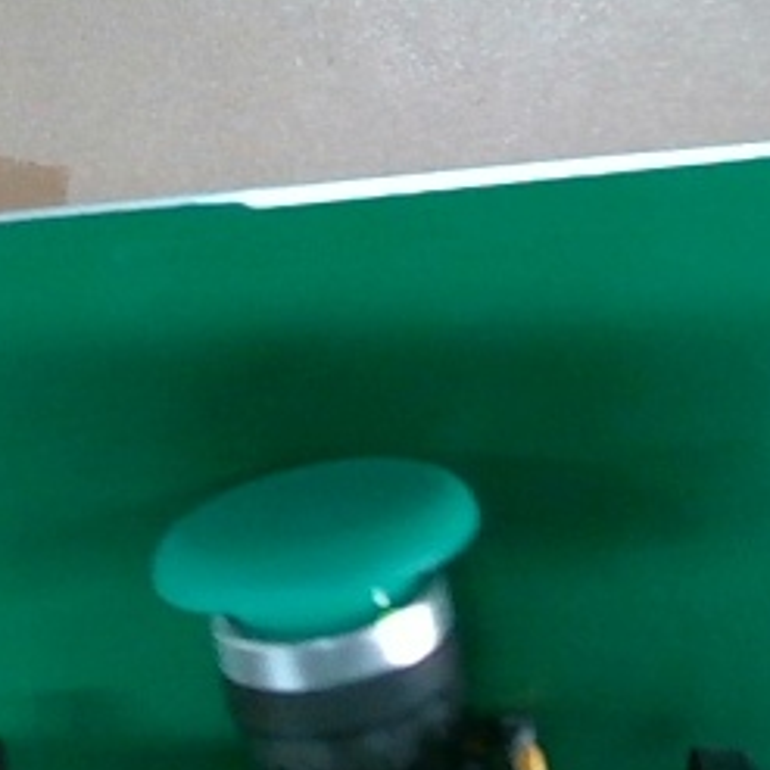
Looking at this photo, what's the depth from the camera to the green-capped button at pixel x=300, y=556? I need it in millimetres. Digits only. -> 142
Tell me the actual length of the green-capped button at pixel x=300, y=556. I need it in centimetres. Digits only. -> 4.0
